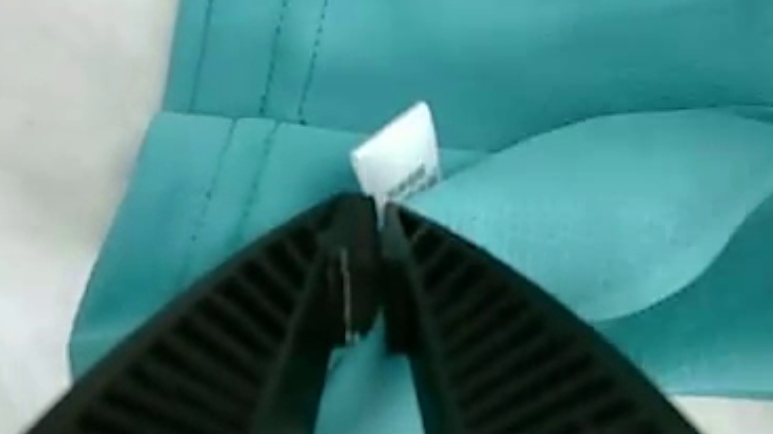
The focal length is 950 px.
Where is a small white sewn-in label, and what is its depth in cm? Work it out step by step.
Pixel: (394, 163)
Endpoints: (385, 127), (416, 190)
Size in pixels = √((416 - 385)² + (190 - 127)²) = 70 px
Physical size ≈ 1.2 cm
Depth = focal length · physical size / size in pixels = 950 · 1.2 / 70 = 16.3 cm
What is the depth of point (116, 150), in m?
0.176
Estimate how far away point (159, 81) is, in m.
0.171
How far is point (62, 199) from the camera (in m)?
0.180
